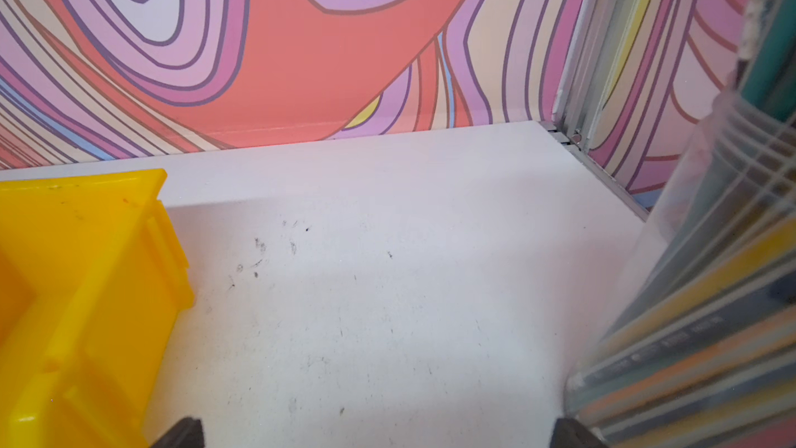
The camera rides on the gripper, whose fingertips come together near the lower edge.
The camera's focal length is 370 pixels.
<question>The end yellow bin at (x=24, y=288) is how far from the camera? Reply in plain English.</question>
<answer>Maybe 24.1 centimetres.</answer>
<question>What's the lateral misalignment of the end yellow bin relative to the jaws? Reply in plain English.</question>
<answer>My estimate is 23.0 centimetres to the left.</answer>
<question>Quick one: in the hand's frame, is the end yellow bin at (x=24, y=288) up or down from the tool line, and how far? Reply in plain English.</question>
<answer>Go 5.3 centimetres down.</answer>
